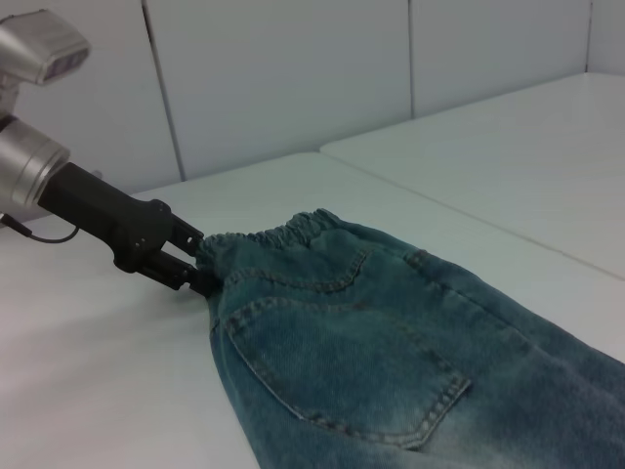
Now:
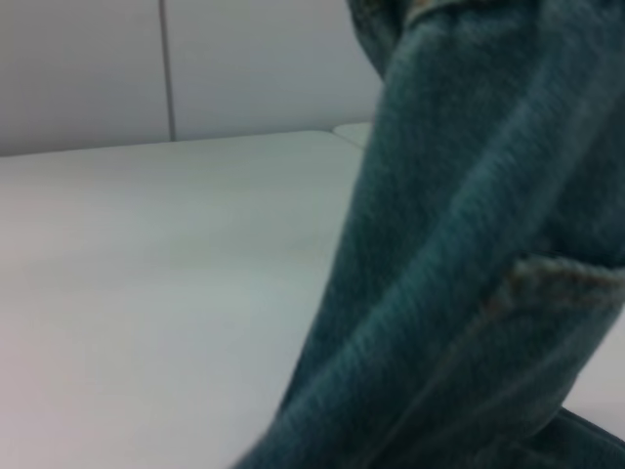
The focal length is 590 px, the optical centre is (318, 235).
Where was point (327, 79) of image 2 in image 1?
[307, 106]
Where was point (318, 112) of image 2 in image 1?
[304, 136]
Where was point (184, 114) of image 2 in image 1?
[189, 157]
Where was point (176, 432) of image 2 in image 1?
[209, 401]
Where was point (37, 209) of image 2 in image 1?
[83, 256]
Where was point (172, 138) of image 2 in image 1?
[182, 177]
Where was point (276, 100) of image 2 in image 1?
[266, 131]
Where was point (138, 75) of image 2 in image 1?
[146, 131]
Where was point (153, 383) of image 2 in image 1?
[190, 371]
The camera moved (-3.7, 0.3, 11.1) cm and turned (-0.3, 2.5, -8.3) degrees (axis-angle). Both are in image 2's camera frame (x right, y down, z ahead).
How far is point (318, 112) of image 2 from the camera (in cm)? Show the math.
Match in image 1: (304, 136)
Lens distortion: small
With the camera's turn undone = (304, 136) rotated by (0.3, -2.5, 8.3) degrees = (293, 130)
Shift in x = 293 - 318 = -25 px
Pixels from centre = 293 - 318 = -25 px
Depth = (focal length * move right - pixels from centre * move ahead) / shift = (590 * (-3.7) - (-25) * 11.1) / (-25) = (-2183 - (-277.5)) / (-25) = -1905.5 / (-25) = 76.2 cm
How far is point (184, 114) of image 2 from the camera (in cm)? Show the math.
Match in image 1: (189, 157)
Lens distortion: small
With the camera's turn undone = (189, 157) rotated by (0.3, -2.5, 8.3) degrees = (175, 133)
Shift in y = 133 - 114 = 19 px
Pixels from centre = 133 - 235 = -102 px
Depth = (focal length * move down - pixels from centre * move ahead) / shift = (590 * 0.3 - (-102) * 11.1) / 19 = (177 - (-1132.2)) / 19 = 1309.2 / 19 = 68.9 cm
